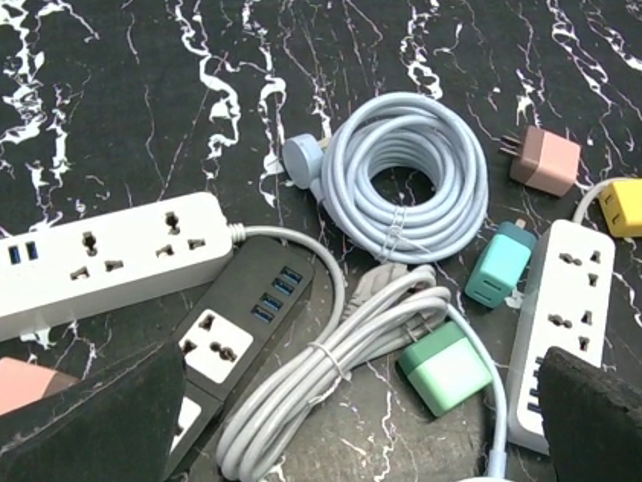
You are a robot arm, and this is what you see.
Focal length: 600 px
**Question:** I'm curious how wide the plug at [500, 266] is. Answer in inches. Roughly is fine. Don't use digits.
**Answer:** one inch

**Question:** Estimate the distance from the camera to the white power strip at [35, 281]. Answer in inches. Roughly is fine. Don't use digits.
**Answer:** thirteen inches

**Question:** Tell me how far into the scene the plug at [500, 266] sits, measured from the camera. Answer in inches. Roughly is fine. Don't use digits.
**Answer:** fifteen inches

